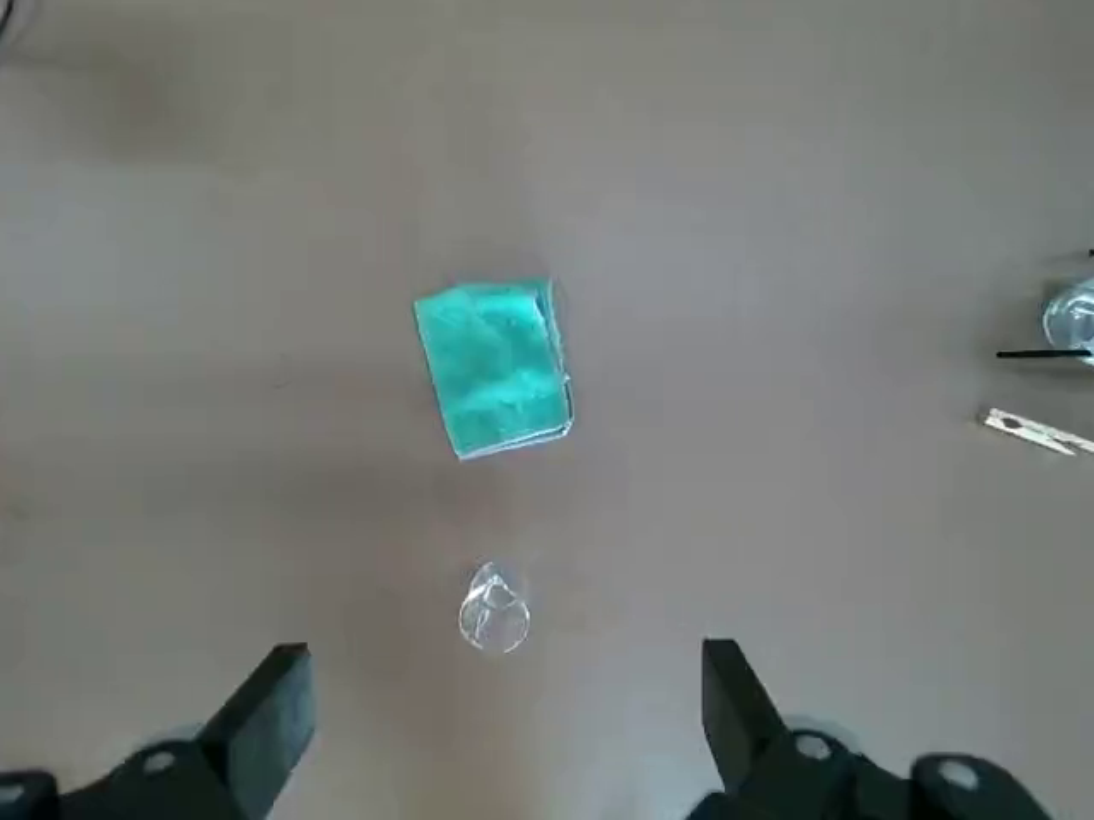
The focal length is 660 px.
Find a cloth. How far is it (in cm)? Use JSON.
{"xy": [496, 368], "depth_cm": 58.0}
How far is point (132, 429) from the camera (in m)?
0.603
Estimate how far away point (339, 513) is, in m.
0.615
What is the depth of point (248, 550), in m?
0.620
